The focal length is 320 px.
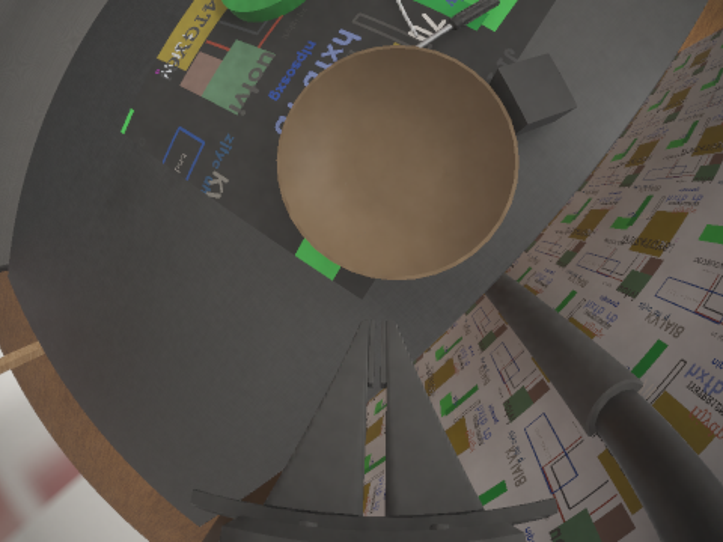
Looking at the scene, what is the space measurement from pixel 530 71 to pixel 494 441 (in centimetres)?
47.1

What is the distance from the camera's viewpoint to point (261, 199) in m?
0.302

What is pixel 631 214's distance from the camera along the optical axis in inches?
18.79

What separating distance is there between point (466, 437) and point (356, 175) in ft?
1.491

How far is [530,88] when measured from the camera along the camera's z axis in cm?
19.7

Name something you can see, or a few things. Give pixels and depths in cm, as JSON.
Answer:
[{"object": "block", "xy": [532, 92], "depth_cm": 19.7}, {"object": "bowl", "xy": [398, 163], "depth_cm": 27.0}, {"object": "screwdriver", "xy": [461, 18], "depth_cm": 22.5}]

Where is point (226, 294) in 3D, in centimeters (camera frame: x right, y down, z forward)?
(-14.6, 2.5, 32.9)

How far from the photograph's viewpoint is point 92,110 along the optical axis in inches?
12.89

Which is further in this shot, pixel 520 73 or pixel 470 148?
pixel 470 148

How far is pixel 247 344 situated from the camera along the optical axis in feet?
1.100

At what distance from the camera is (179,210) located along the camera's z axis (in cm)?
32.2

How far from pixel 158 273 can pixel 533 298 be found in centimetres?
64.6

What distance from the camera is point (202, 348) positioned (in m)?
0.349

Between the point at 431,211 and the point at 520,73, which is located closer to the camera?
the point at 520,73

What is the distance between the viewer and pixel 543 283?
2.123ft

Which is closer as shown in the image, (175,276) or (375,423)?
(175,276)

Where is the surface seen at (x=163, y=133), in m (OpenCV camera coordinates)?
(-0.237, -0.162, 0.310)

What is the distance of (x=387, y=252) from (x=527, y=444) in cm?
32.6
